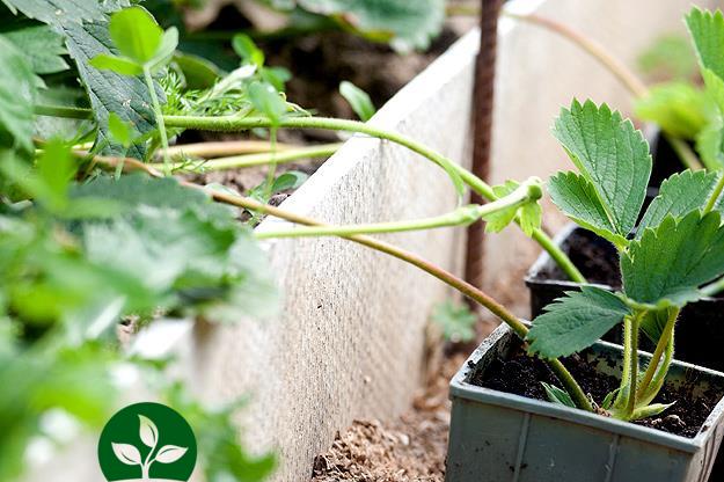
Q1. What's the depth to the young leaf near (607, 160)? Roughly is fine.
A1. It's about 63 centimetres away.

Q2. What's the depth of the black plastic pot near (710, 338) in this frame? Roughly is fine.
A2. It's 72 centimetres away.

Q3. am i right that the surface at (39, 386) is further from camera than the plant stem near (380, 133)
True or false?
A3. False.

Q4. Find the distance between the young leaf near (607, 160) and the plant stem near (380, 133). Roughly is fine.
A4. Looks like 9 centimetres.

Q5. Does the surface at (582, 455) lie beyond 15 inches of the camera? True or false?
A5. True.

